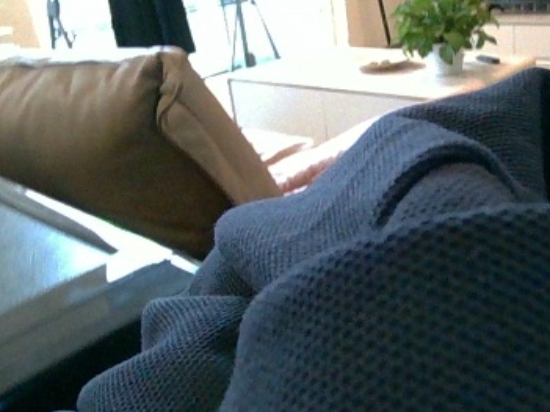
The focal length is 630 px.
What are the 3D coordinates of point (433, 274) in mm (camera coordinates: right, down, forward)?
(15, 6, 57)

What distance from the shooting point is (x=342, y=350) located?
0.192 ft

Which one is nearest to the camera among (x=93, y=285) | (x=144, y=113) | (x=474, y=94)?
(x=474, y=94)

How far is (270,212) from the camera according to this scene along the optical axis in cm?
9.2

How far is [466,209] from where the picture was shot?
0.063 metres

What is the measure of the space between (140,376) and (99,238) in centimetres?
28.1

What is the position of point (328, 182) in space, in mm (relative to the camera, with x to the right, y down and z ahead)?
(7, -3, 85)

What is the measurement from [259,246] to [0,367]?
20.9cm

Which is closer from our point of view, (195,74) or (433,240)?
(433,240)

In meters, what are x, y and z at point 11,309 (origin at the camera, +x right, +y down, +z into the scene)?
(-0.120, 0.047, 0.298)

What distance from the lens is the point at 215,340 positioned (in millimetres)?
91

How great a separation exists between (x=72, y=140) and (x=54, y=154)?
1.59 inches

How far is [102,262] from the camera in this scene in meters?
0.330

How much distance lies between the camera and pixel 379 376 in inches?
2.22

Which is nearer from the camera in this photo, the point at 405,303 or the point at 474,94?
the point at 405,303

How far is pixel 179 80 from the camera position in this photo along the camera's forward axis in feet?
2.100

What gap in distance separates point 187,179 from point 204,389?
1.991ft

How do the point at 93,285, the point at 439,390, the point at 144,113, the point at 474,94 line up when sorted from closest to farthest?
1. the point at 439,390
2. the point at 474,94
3. the point at 93,285
4. the point at 144,113

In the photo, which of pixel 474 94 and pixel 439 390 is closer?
pixel 439 390

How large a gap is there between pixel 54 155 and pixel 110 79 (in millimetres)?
123

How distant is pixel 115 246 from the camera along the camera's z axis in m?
0.343

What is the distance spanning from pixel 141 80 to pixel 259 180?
192mm

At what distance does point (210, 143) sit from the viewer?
0.677 m
